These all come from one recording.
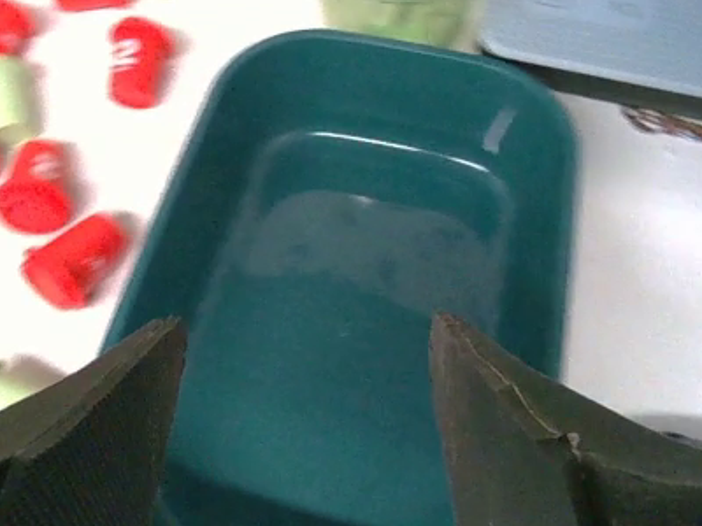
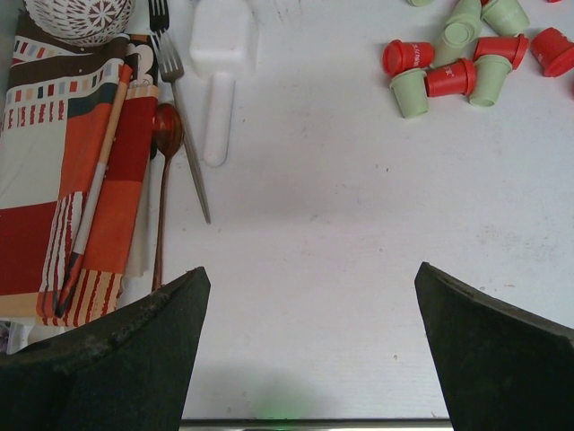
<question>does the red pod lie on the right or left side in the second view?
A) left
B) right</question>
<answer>B</answer>
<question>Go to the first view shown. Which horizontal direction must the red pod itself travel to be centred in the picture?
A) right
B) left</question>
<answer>A</answer>
